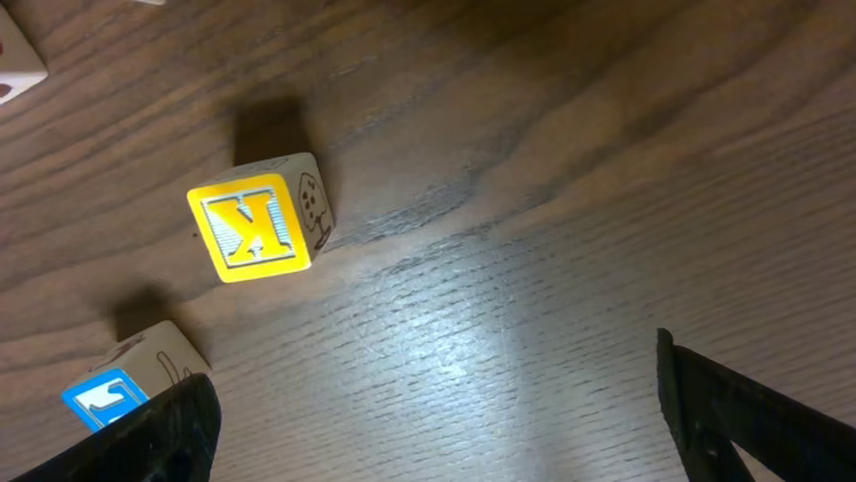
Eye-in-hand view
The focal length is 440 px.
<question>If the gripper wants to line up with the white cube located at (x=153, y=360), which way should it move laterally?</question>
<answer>Left</answer>
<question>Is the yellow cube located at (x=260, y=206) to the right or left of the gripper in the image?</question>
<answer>Left</answer>
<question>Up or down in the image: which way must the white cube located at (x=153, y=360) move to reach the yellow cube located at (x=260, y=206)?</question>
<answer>Up</answer>
